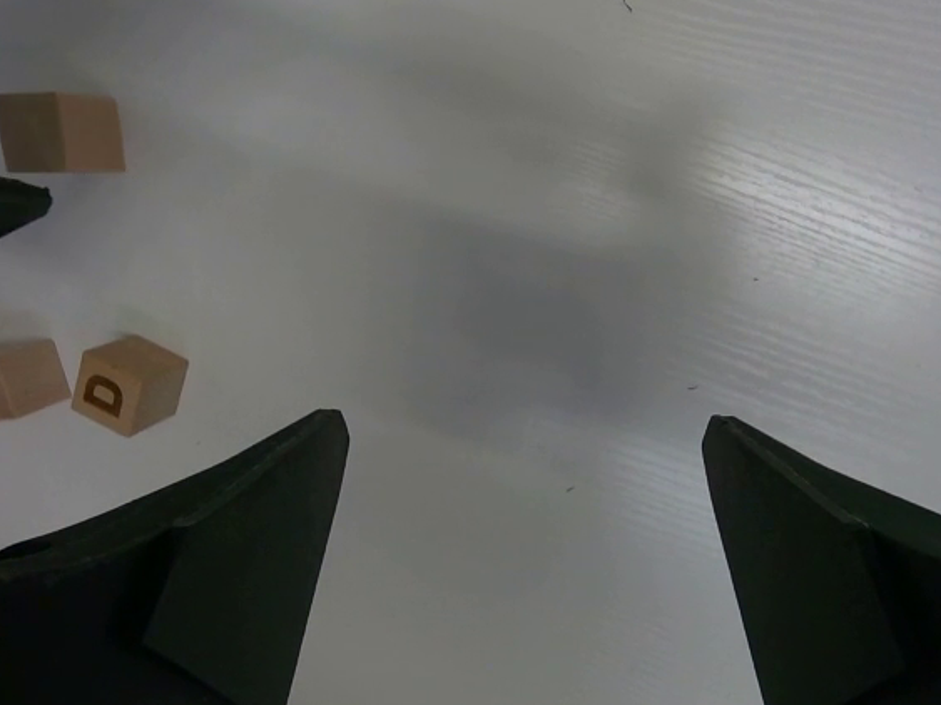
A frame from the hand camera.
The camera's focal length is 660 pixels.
Prompt: I'd like the distance from the camera to the plain cube located at (x=24, y=371). In centimeters, please. A rough figure will do.
Response: 30

Prompt: Horizontal alignment with the plain cube located at (x=24, y=371) requires moving which way, left or right?
Response: left

